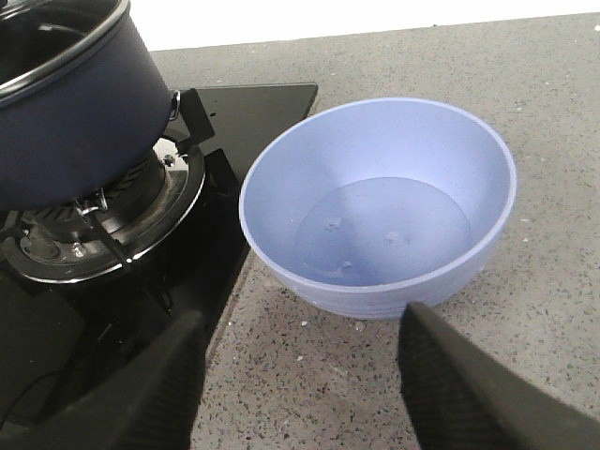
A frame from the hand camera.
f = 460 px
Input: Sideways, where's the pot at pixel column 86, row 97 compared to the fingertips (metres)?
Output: Looks like 0.129 m to the left.
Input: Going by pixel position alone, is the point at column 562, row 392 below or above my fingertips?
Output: The point at column 562, row 392 appears below the fingertips in the 2D image.
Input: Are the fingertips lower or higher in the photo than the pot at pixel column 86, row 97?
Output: In the photo, the fingertips appear lower than the pot at pixel column 86, row 97.
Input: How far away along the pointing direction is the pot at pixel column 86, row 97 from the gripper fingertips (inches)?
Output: 7.5 in from the fingertips.
